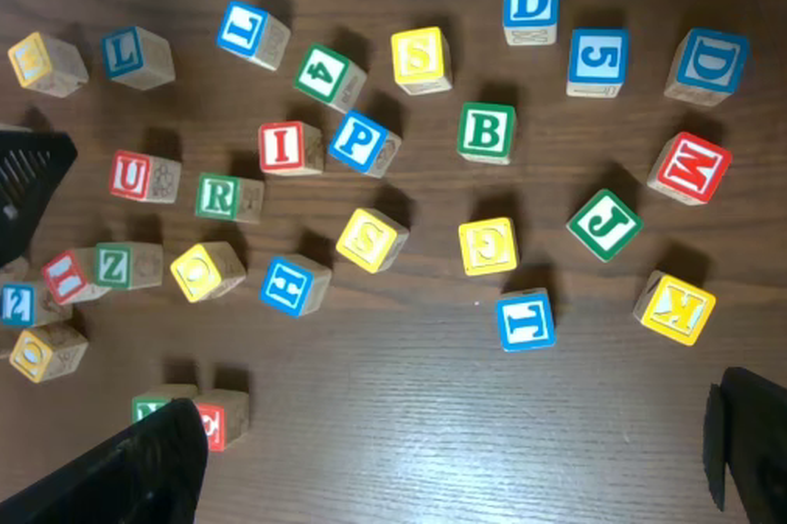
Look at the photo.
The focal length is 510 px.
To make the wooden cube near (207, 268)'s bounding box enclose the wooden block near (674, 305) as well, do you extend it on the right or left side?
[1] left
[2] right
2
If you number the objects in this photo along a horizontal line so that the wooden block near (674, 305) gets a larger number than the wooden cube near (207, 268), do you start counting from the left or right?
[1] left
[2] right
1
